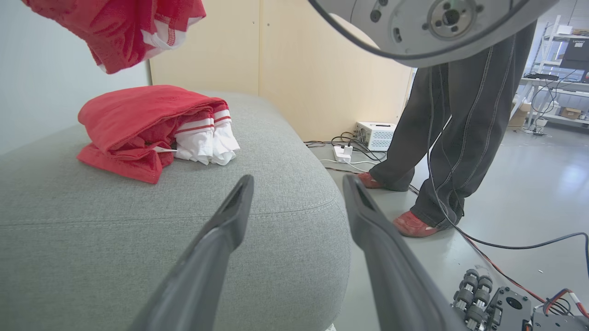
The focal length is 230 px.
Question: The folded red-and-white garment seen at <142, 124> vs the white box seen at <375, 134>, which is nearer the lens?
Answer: The folded red-and-white garment.

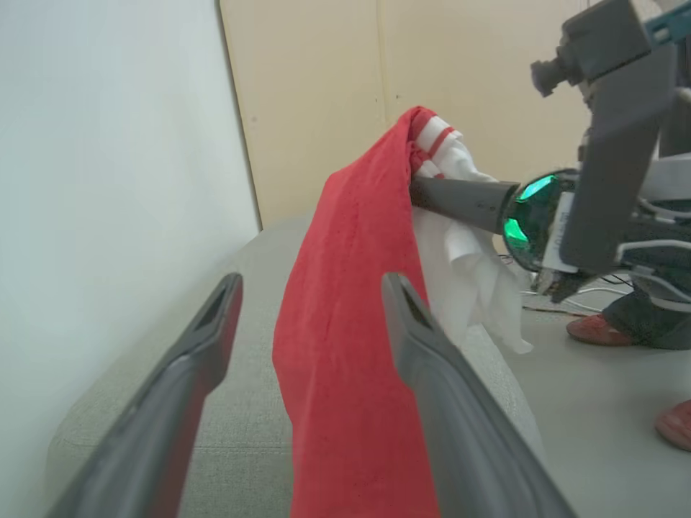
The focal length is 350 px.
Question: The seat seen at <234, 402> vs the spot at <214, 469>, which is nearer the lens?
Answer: The spot at <214, 469>.

